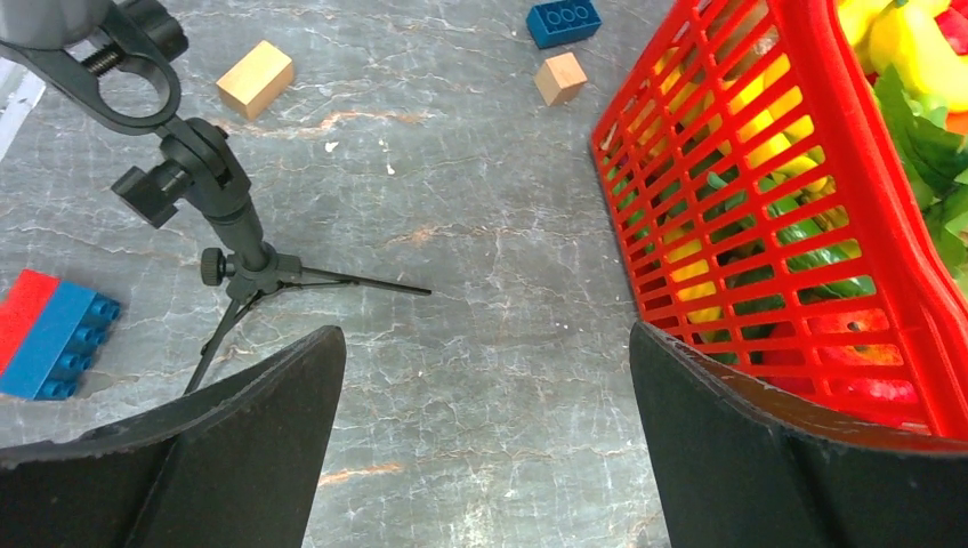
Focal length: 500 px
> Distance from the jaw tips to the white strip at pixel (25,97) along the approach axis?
0.216 m
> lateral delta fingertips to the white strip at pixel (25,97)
0.303 m left
